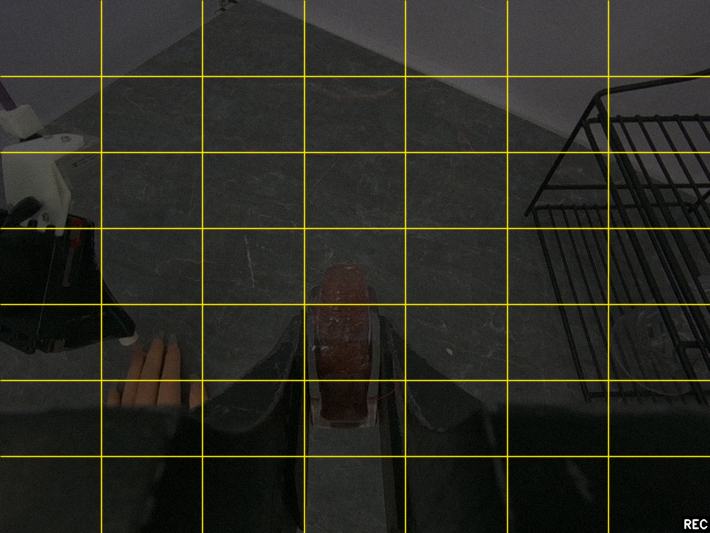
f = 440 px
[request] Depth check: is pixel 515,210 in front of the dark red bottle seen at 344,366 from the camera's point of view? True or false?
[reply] False
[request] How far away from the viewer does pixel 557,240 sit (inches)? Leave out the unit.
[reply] 19.2
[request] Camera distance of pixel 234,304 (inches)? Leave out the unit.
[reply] 17.7
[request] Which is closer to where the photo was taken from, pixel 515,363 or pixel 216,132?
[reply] pixel 515,363
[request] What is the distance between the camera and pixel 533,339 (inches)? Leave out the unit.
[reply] 16.9
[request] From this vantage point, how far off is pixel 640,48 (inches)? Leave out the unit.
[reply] 19.0
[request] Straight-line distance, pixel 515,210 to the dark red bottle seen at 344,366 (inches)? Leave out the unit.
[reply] 17.7
